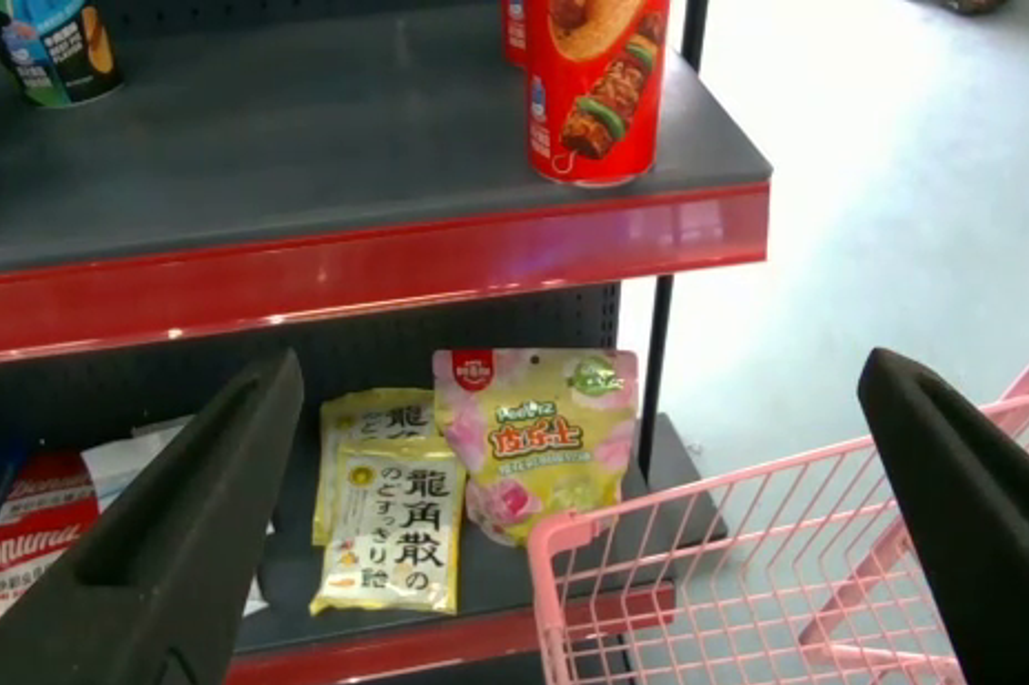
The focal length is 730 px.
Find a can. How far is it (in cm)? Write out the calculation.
Pixel: (595, 36)
Edge pixels: (528, 93), (659, 93)
Size in the image = 659 - 528 = 131 px
Physical size ≈ 6.0 cm
Distance = focal length × physical size / size in the image = 730 × 6.0 / 131 = 33.4 cm
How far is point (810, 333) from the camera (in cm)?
172.2
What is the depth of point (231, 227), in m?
0.347
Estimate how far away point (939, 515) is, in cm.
10.8
